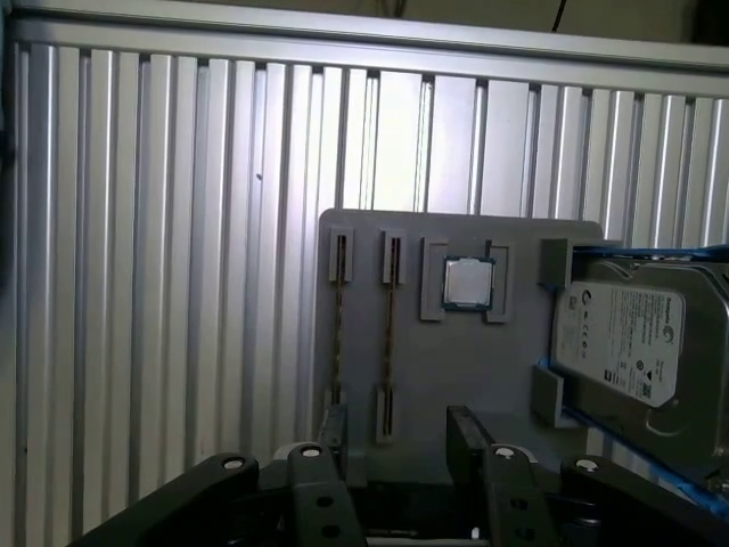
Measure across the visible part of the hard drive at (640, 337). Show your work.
Real span ≈ 10.1 cm
Edge pixels: (640, 258), (640, 451)
Span in the image = 451 - 258 = 193 px
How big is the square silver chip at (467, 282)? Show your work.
Real span ≈ 3.6 cm
Edge pixels: (466, 309), (469, 257)
Span in the image = √((469 - 466)² + (309 - 257)²) = 52 px
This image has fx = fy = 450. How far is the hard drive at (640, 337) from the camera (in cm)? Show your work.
Distance = focal length × real span / span in the image = 450 × 10.1 / 193 = 23.5 cm
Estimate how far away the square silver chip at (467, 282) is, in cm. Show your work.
Distance = focal length × real span / span in the image = 450 × 3.6 / 52 = 31.2 cm
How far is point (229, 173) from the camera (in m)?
0.316
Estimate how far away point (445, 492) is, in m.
0.301
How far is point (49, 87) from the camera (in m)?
0.305
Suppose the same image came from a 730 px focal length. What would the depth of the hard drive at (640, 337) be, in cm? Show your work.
Distance = focal length × real span / span in the image = 730 × 10.1 / 193 = 38.2 cm
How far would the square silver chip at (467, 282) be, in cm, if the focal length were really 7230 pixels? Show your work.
Distance = focal length × real span / span in the image = 7230 × 3.6 / 52 = 500.5 cm
